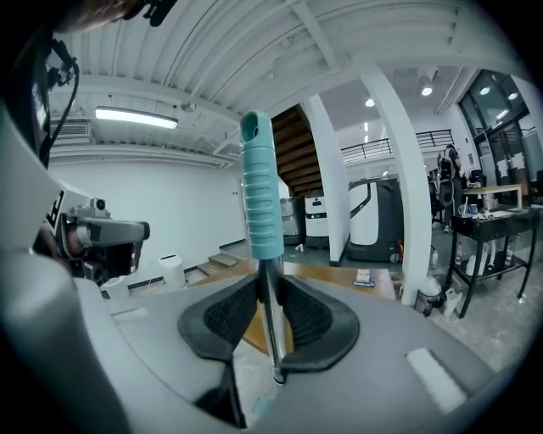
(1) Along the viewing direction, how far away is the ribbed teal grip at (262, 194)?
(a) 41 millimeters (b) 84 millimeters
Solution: b
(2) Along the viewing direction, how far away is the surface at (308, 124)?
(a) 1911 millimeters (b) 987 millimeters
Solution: a
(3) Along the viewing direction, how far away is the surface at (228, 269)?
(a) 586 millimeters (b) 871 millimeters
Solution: b
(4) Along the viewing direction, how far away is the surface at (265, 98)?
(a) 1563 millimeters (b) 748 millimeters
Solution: a
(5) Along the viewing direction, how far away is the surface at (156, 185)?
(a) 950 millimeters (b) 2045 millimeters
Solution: b
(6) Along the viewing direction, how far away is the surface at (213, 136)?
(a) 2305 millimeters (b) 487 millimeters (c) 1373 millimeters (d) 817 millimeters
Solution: a
